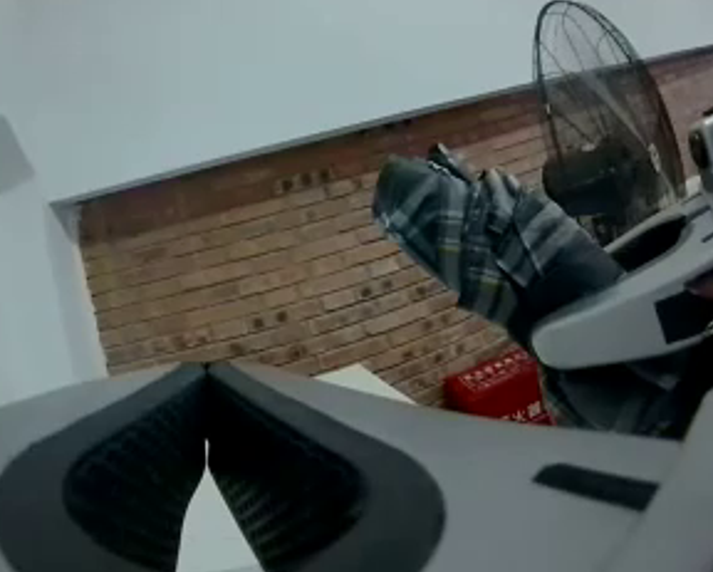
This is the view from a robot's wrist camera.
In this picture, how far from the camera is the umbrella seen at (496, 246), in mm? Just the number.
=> 188
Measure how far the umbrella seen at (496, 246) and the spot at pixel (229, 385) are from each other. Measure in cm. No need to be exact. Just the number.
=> 14
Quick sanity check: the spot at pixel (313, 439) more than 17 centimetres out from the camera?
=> no
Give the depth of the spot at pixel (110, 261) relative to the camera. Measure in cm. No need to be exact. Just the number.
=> 103
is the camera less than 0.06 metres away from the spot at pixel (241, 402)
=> no
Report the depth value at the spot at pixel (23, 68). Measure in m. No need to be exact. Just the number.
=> 0.70
